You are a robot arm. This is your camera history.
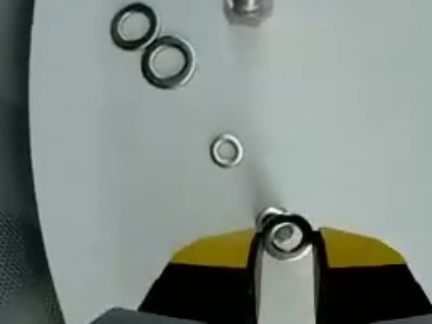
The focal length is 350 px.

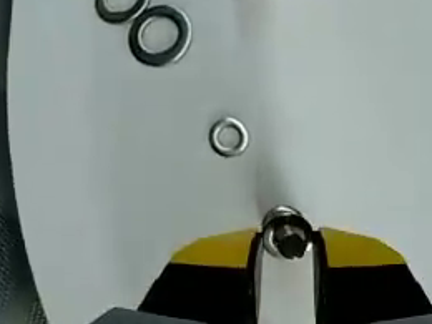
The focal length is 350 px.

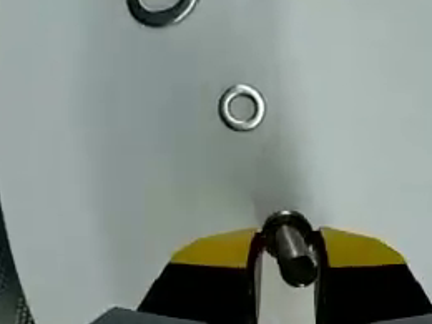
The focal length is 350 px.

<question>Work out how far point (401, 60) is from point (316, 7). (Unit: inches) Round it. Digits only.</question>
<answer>2</answer>
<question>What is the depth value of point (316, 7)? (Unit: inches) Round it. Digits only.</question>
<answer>6</answer>
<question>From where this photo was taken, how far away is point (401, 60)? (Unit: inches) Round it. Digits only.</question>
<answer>6</answer>
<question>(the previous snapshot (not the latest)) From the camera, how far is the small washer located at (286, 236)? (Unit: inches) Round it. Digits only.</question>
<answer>5</answer>
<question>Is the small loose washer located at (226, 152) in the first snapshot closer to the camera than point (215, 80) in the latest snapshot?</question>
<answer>no</answer>
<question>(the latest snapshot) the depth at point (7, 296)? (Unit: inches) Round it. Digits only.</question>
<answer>7</answer>
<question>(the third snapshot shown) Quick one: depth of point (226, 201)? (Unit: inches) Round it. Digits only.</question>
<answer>6</answer>
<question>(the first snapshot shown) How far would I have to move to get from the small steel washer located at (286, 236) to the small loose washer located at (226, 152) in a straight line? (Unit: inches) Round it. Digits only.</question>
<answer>3</answer>
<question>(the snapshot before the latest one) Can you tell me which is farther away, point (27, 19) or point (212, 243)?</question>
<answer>point (27, 19)</answer>
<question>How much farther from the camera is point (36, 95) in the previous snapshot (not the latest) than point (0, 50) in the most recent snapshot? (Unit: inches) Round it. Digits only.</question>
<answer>1</answer>
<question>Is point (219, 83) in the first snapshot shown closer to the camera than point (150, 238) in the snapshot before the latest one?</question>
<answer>no</answer>
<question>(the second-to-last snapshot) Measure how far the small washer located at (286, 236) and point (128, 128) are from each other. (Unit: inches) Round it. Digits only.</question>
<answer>4</answer>
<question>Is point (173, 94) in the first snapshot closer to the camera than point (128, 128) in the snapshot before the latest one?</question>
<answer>no</answer>
